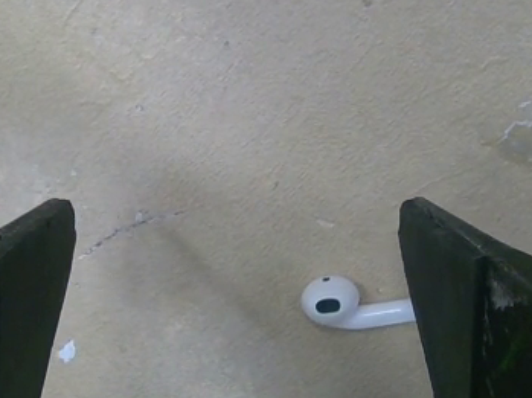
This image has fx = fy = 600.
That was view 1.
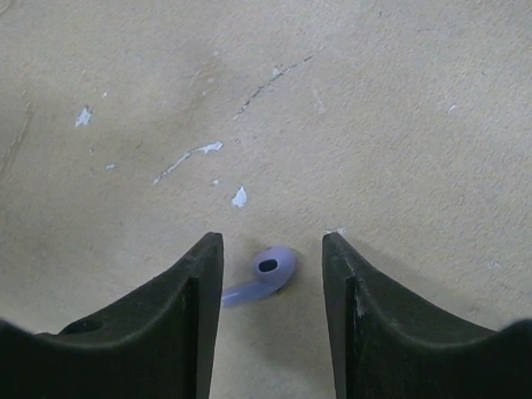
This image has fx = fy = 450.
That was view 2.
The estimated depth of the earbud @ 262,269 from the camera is 15 cm.
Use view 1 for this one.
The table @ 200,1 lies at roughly 17 cm from the camera.
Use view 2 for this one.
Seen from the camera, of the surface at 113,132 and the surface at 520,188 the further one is the surface at 113,132.
